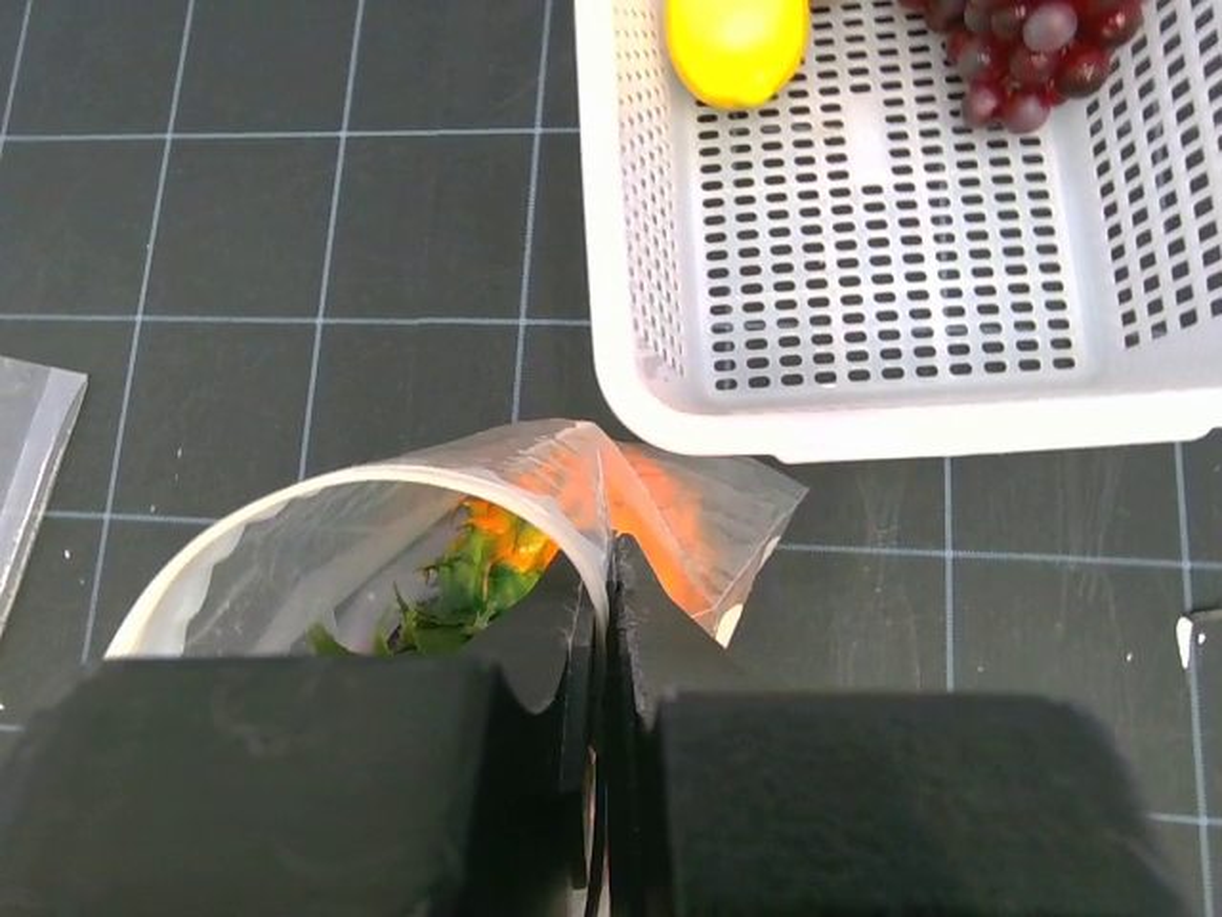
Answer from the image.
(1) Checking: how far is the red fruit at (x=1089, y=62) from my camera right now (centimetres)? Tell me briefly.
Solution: Looking through the camera, the red fruit at (x=1089, y=62) is about 31.2 cm away.
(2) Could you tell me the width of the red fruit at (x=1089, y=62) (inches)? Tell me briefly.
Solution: To fit around the red fruit at (x=1089, y=62), the fingers should spread 0.8 in.
